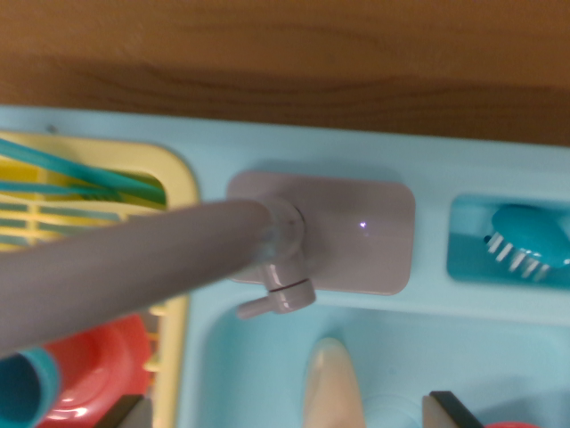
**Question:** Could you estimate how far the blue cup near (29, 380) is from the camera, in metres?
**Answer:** ~0.280 m

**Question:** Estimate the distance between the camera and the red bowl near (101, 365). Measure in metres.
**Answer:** ~0.299 m

